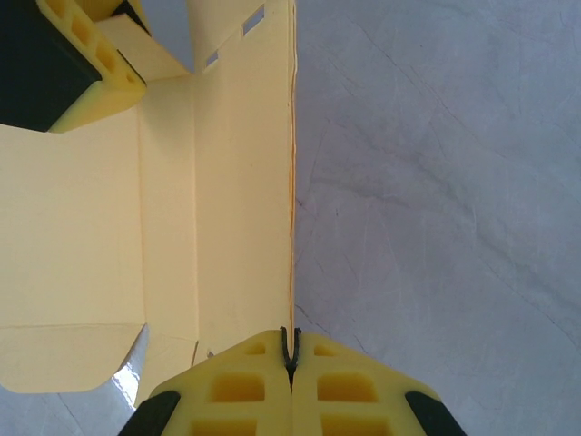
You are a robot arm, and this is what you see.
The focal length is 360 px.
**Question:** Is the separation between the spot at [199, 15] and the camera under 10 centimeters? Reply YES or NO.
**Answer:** NO

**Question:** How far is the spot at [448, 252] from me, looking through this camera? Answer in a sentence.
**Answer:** The spot at [448, 252] sits 23.0 centimeters from the camera.

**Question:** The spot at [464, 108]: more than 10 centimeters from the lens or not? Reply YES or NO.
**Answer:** YES

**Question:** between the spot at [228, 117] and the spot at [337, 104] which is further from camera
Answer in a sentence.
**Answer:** From the camera's viewpoint, the farther of the spot at [228, 117] and the spot at [337, 104] is the spot at [337, 104].

